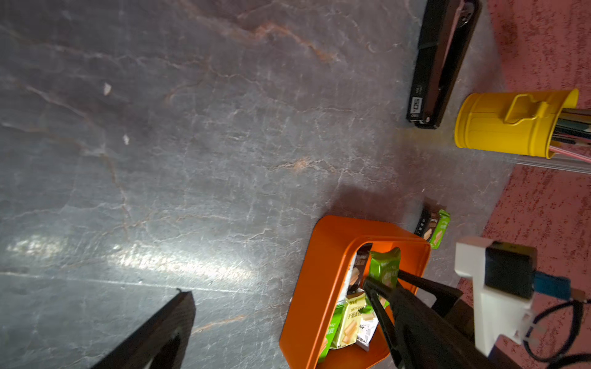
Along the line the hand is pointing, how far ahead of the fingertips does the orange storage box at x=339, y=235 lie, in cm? Around 11.4 centimetres forward.
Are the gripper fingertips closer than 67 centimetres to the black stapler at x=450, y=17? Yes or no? Yes
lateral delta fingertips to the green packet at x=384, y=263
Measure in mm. It's 112 millimetres to the right.
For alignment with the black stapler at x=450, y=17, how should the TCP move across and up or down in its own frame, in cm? Move 18.5 centimetres to the right and 14.1 centimetres up.
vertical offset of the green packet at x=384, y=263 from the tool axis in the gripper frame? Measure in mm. The up/down offset of the green packet at x=384, y=263 from the tool axis, in the gripper frame, is 109 millimetres down.
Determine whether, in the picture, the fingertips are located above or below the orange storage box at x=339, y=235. The fingertips appear below the orange storage box at x=339, y=235 in the picture.
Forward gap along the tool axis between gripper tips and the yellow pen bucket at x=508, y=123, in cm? It's 24.4 centimetres.
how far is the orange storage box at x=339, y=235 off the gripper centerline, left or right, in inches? Looks like 2.0 inches to the right.
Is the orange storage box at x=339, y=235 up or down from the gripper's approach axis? You'd move down.
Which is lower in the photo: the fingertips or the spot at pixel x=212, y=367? The spot at pixel x=212, y=367 is lower in the photo.
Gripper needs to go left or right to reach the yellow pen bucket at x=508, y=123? For the yellow pen bucket at x=508, y=123, it's right.
